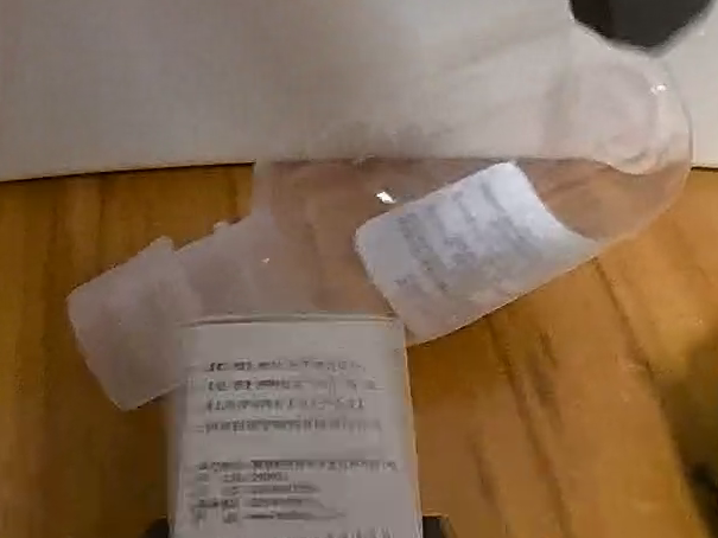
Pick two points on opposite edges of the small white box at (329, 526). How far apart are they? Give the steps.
Actual size ≈ 3.3 cm
Edge pixels: (172, 526), (420, 526)
Size in the image = 420 − 172 = 248 px
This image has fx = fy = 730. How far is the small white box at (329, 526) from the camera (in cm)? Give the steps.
Distance from the camera = focal length × actual size ÷ size in the image = 730 × 3.3 ÷ 248 = 9.7 cm
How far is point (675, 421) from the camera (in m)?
0.151
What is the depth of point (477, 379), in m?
0.153
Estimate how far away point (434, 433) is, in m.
0.145
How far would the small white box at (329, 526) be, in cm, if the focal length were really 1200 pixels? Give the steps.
Distance from the camera = focal length × actual size ÷ size in the image = 1200 × 3.3 ÷ 248 = 16.0 cm
